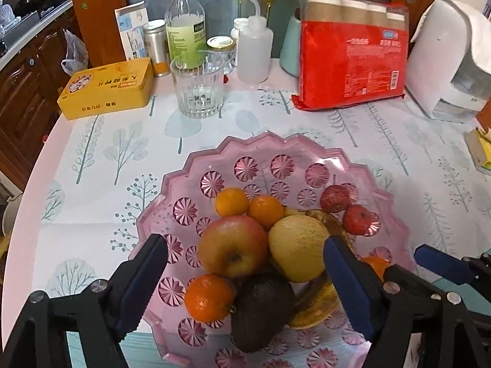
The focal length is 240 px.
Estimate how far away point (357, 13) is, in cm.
30.4
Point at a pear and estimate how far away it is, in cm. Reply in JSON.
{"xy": [298, 245], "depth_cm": 19.8}
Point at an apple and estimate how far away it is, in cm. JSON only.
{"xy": [233, 245], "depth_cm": 20.2}
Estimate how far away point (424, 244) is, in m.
0.152
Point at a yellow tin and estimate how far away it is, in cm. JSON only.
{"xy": [106, 88], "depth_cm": 35.2}
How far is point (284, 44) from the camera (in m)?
0.443
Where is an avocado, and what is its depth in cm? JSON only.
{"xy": [260, 312], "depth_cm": 17.8}
